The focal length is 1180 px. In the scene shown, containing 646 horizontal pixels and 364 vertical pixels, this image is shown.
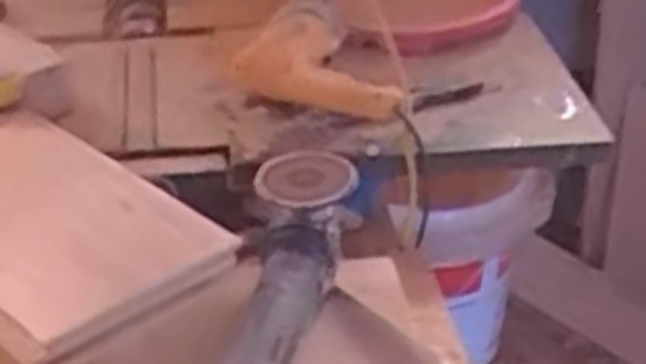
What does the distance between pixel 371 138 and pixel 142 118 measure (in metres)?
0.283

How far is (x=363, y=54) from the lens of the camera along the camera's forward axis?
1444 millimetres

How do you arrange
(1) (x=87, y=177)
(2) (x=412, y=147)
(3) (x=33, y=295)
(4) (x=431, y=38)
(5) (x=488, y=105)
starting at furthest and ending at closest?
1. (4) (x=431, y=38)
2. (5) (x=488, y=105)
3. (2) (x=412, y=147)
4. (1) (x=87, y=177)
5. (3) (x=33, y=295)

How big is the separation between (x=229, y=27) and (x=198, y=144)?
300 millimetres

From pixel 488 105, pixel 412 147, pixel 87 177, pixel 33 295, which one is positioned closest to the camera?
pixel 33 295

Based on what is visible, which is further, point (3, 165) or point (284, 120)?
point (284, 120)

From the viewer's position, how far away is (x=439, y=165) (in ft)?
4.495

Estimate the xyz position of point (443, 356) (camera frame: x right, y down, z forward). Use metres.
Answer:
(0.108, 0.158, 1.065)

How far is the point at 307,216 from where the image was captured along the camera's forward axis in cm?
113.6

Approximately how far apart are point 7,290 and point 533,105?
0.725 meters

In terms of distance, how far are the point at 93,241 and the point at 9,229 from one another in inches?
3.52

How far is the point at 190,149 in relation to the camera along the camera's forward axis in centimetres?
133.1

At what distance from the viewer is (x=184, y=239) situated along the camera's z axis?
1062 millimetres

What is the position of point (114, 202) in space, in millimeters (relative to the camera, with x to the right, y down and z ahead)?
(-201, 20, 1130)

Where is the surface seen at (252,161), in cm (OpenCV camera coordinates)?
(-7.7, -2.2, 127.6)

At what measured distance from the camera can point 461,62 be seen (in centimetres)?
157.6

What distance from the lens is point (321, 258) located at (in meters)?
1.107

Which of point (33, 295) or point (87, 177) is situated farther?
point (87, 177)

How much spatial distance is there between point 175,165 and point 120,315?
1.338 ft

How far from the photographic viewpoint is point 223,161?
4.282 feet

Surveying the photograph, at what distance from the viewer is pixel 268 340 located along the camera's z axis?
100.1 cm

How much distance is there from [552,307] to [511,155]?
992mm
